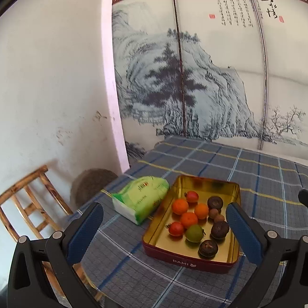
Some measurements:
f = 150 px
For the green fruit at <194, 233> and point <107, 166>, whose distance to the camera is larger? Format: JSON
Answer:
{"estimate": "point <107, 166>"}
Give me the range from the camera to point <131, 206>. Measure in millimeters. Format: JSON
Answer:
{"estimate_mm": 309}
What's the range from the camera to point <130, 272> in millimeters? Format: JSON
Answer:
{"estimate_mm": 207}
